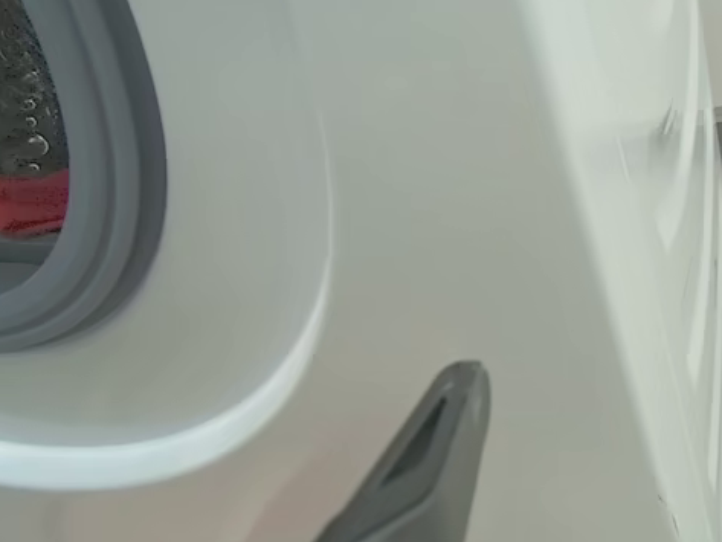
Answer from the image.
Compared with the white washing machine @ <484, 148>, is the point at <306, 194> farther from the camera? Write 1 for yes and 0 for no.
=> 1
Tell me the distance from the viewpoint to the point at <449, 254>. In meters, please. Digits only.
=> 0.220
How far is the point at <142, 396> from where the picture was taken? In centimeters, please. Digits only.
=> 34.0
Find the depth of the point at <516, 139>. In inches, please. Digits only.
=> 7.5
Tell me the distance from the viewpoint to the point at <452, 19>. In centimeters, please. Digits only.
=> 18.1
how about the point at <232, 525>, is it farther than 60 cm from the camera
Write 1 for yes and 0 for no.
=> 0
